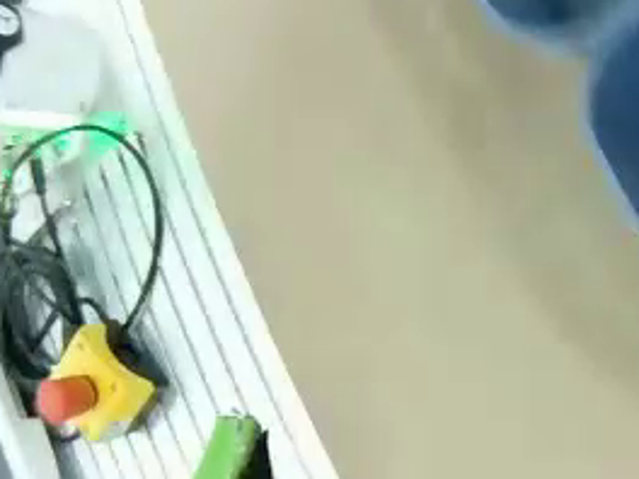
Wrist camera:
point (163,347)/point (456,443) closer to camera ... point (456,443)
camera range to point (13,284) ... 87 centimetres
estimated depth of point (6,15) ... 76 centimetres
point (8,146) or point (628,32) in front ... point (628,32)
